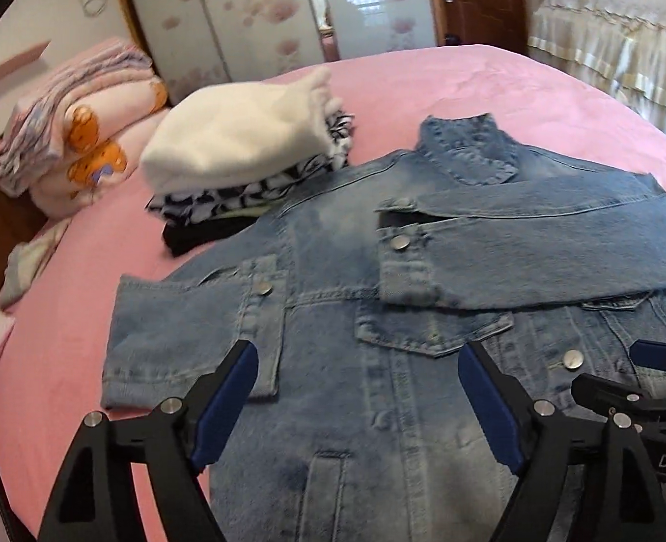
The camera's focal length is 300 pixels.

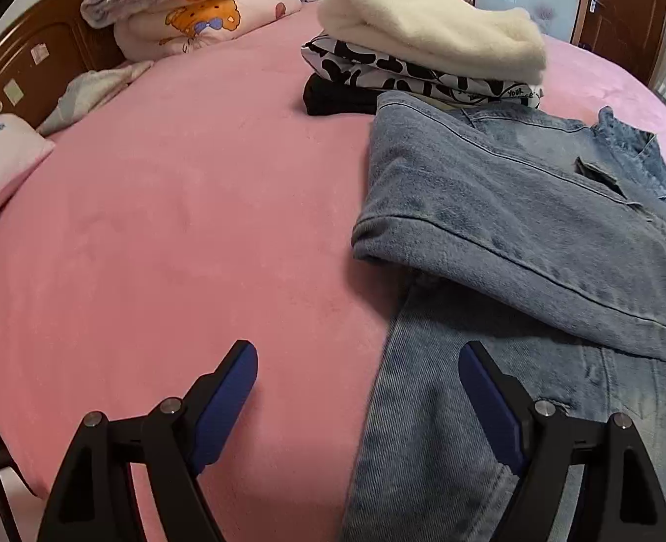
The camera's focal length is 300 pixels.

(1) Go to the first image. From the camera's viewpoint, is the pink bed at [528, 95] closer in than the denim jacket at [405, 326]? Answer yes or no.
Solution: no
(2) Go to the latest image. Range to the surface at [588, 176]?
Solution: 8.1 inches
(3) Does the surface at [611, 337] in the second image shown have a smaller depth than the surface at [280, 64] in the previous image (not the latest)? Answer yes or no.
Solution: yes
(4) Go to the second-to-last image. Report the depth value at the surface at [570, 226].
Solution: 9.5 inches
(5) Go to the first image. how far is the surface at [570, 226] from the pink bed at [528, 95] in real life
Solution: 18.7 inches
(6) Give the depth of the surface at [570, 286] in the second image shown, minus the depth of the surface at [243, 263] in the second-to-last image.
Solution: -6.5 inches
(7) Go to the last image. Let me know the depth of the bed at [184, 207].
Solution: 9.2 inches
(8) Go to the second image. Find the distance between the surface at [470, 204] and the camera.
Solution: 6.2 inches
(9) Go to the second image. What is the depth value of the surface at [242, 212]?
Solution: 8.8 inches
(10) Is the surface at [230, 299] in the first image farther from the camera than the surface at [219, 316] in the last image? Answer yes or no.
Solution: yes
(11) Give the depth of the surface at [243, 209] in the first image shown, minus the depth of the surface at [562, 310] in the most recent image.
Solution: 9.8 inches
